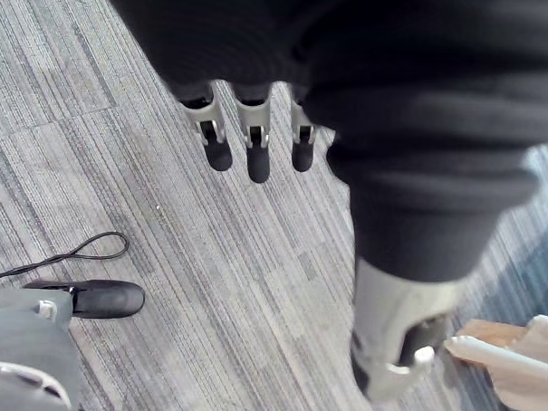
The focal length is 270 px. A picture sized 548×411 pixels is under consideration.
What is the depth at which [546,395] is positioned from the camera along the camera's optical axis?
550 millimetres

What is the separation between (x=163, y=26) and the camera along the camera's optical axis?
2.69 inches

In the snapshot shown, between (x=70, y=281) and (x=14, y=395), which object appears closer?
(x=14, y=395)

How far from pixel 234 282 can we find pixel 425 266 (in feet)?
1.913

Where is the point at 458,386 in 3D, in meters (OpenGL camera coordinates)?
(0.559, -0.547, -0.793)

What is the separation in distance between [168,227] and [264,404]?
1.426ft

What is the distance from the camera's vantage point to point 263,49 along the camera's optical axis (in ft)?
0.226

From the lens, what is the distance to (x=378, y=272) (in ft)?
0.214

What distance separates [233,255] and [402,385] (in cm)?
55.9

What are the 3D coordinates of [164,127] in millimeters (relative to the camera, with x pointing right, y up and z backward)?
(-226, 162, -588)

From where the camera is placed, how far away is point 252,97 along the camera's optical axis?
0.129 meters

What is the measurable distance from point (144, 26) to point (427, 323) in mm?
100

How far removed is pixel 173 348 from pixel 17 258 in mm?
310

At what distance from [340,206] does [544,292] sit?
0.898 meters

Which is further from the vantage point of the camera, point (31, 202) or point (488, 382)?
point (488, 382)

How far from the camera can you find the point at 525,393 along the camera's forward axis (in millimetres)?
590

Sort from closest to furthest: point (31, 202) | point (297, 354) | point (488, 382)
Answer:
point (31, 202)
point (297, 354)
point (488, 382)

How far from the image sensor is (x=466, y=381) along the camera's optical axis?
2.642 feet

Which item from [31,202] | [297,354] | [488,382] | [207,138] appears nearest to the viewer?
[207,138]

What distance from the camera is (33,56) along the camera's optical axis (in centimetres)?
52.7

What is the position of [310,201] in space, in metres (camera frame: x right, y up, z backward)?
(0.095, 0.010, -0.702)

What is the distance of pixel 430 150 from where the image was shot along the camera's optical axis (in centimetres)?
5.2
